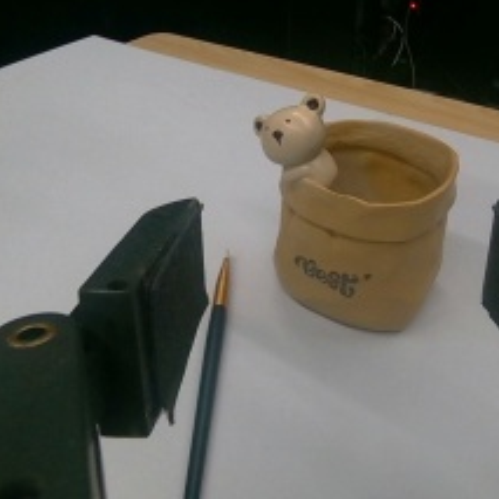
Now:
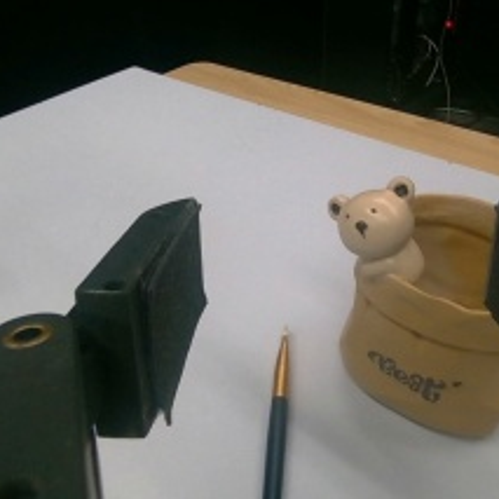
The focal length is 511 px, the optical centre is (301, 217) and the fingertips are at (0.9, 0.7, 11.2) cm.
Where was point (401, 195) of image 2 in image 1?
[313, 108]
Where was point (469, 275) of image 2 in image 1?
[388, 194]
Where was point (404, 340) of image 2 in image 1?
[321, 241]
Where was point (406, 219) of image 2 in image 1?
[317, 128]
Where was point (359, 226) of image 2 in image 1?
[276, 134]
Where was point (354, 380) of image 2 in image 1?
[285, 289]
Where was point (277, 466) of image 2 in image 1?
[212, 358]
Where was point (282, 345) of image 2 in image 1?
[223, 265]
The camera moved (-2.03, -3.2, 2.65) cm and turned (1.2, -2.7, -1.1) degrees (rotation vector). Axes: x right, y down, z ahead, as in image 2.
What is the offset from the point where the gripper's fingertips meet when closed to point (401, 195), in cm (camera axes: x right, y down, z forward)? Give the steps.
Same point in image 1: (313, 108)
Lens distortion: small
Without the rotation = (313, 108) rotated by (-1.2, 2.7, 1.1) degrees = (339, 119)
Shift in y = 119 - 195 = -76 px
Pixels from centre = 119 - 217 = -98 px
Depth = (focal length * move down - pixels from centre * move ahead) / shift = (511 * (-3.2) - (-98) * 2.65) / (-76) = (-1635.2 - (-259.7)) / (-76) = -1375.5 / (-76) = 18.1 cm
Right of the camera = (x - centre x) * depth / focal length = (401 - 301) * 18.1 / 511 = 3.5 cm
Down from the camera = (y - centre y) * depth / focal length = (195 - 217) * 18.1 / 511 = -0.8 cm
From the fingertips = (right, down, depth) - fingertips = (3.5, -0.8, 18.1) - (0.9, 0.7, 11.2) = (2.6, -1.5, 6.9) cm
Between the fingers? no
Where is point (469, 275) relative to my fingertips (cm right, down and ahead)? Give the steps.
Same point in image 1: (388, 194)
Lens distortion: small
Without the rotation = (388, 194) rotated by (-1.2, 2.7, 1.1) degrees = (413, 206)
Shift in y = 206 - 275 = -69 px
Pixels from centre = 206 - 217 = -11 px
Depth = (focal length * move down - pixels from centre * move ahead) / shift = (511 * (-3.2) - (-11) * 2.65) / (-69) = (-1635.2 - (-29.15)) / (-69) = -1606.05 / (-69) = 23.3 cm
Right of the camera = (x - centre x) * depth / focal length = (469 - 301) * 23.3 / 511 = 7.7 cm
Down from the camera = (y - centre y) * depth / focal length = (275 - 217) * 23.3 / 511 = 2.6 cm
From the fingertips = (right, down, depth) - fingertips = (7.7, 2.6, 23.3) - (0.9, 0.7, 11.2) = (6.8, 1.9, 12.1) cm
Between the fingers? no
